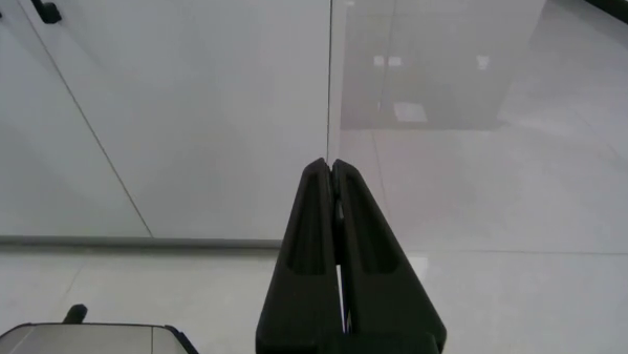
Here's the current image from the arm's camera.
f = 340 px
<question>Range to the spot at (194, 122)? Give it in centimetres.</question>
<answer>55.2 centimetres</answer>
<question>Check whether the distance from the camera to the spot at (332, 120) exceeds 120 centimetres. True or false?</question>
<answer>False</answer>
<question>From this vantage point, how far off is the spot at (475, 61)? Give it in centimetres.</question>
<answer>113.2 centimetres</answer>
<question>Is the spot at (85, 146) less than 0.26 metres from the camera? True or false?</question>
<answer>False</answer>
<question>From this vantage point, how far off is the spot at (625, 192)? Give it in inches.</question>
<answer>38.6 inches</answer>
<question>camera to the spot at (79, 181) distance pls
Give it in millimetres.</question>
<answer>661 millimetres</answer>
